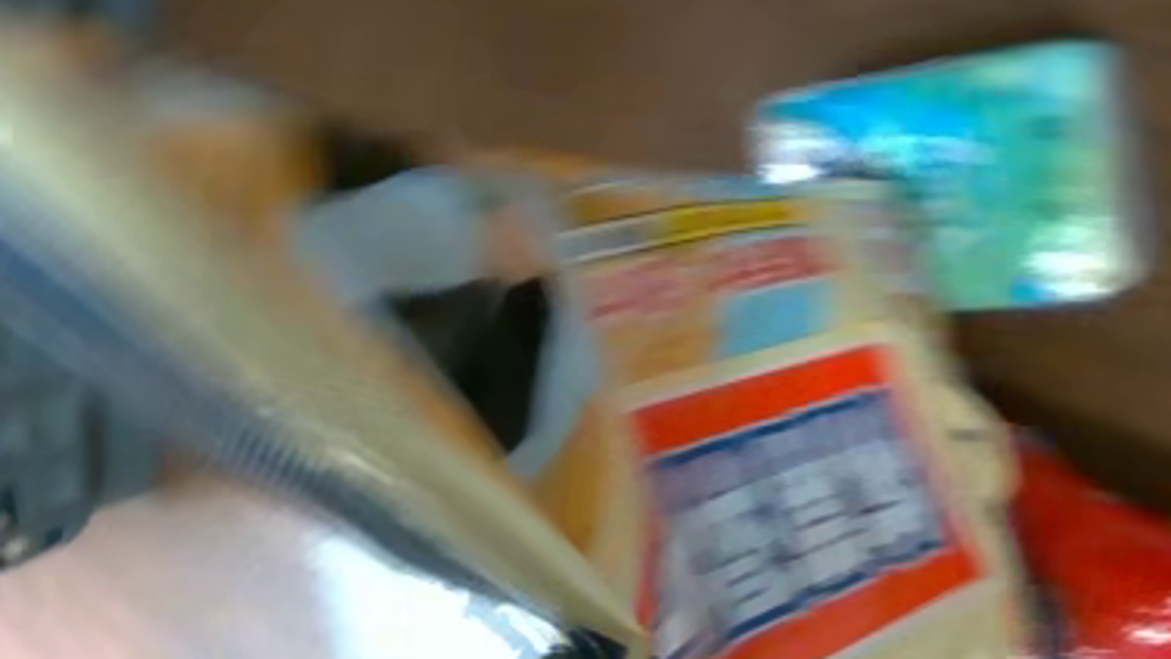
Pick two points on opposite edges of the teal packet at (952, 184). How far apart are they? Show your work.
Real size ~ 5.4 cm
Edges: (931, 65), (974, 310)
Apparent size = sqrt((974 - 931)**2 + (310 - 65)**2) = 249 px
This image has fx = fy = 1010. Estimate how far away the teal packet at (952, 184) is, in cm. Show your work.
Distance = focal length * real size / apparent size = 1010 * 5.4 / 249 = 21.9 cm
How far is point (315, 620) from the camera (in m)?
0.45
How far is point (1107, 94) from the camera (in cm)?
22.1
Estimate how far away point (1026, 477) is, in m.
0.23
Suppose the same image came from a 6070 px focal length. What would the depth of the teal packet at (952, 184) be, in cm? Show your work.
Distance = focal length * real size / apparent size = 6070 * 5.4 / 249 = 131.6 cm
